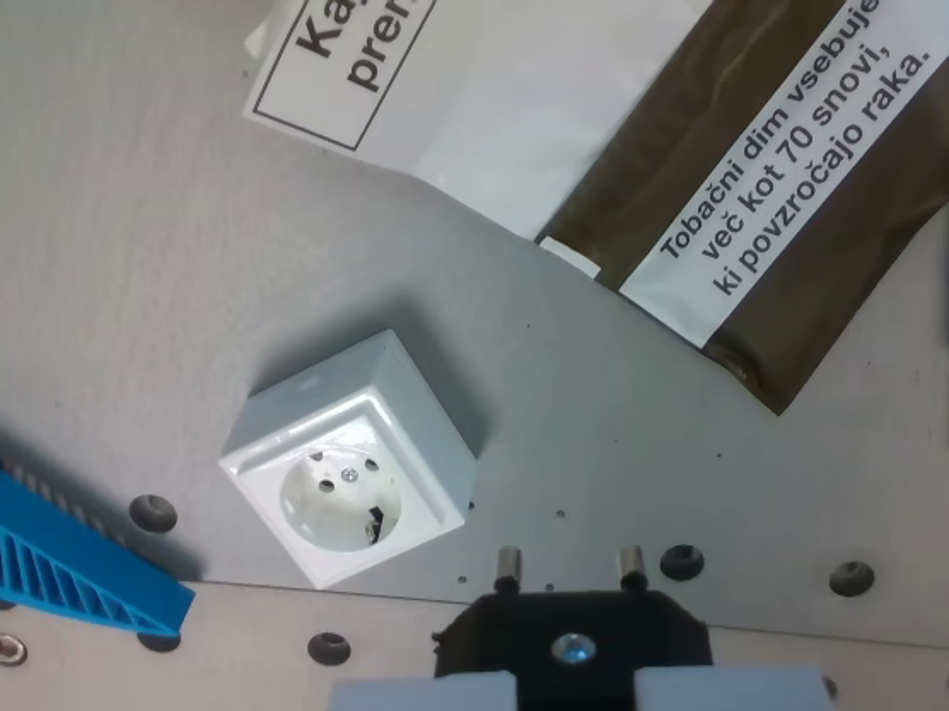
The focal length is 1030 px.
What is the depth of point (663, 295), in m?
0.362
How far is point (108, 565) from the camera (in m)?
0.398
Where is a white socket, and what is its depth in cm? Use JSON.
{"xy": [347, 456], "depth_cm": 35.4}
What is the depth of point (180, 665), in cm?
44.7
